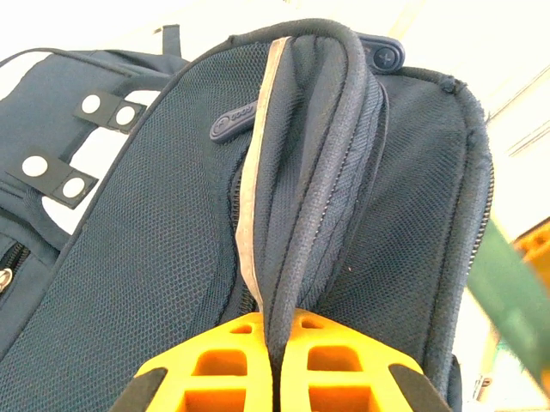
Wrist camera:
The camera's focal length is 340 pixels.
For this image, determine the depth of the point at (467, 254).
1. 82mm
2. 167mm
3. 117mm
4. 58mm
1.
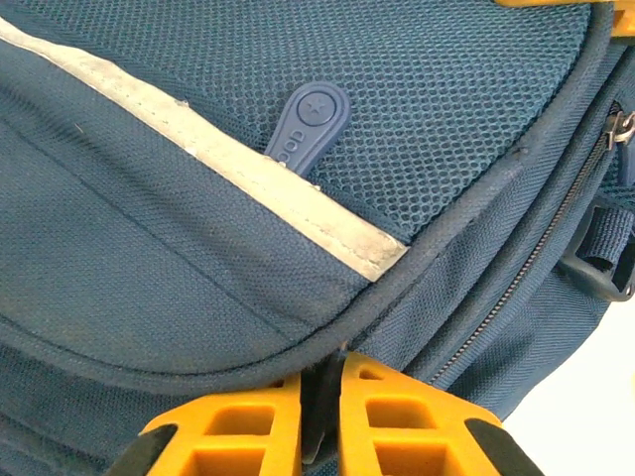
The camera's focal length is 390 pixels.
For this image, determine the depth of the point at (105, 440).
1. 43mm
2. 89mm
2.
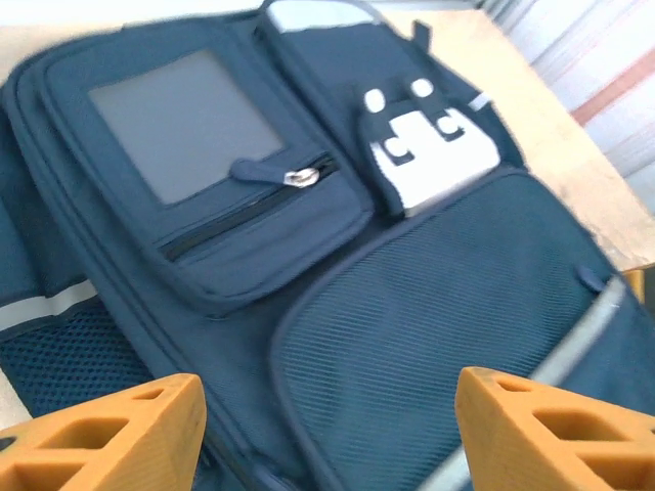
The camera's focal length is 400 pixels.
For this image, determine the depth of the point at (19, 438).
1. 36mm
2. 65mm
2.
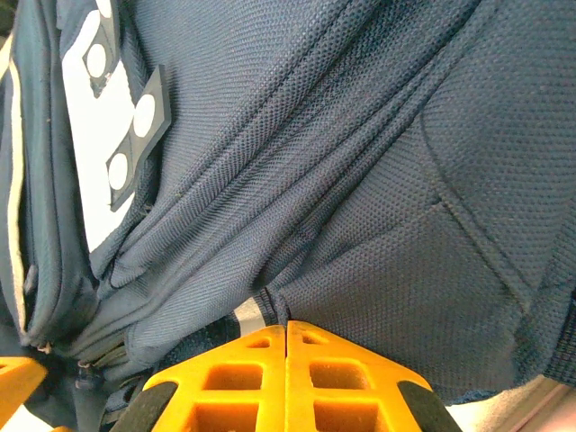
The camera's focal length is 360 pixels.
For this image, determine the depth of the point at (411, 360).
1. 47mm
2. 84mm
2.
